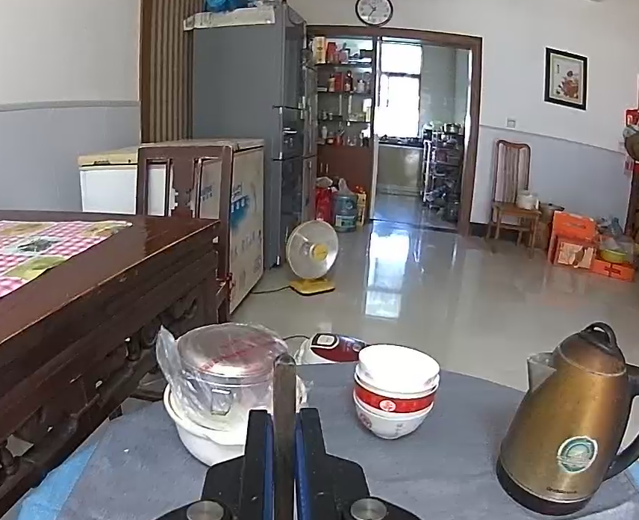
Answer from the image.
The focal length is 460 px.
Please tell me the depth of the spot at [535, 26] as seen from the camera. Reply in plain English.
The camera depth at the spot at [535, 26] is 3.88 m.
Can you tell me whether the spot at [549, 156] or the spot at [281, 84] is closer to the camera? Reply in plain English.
Of the spot at [549, 156] and the spot at [281, 84], the one in front from the camera's view is the spot at [281, 84].
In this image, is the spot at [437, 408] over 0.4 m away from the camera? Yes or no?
yes
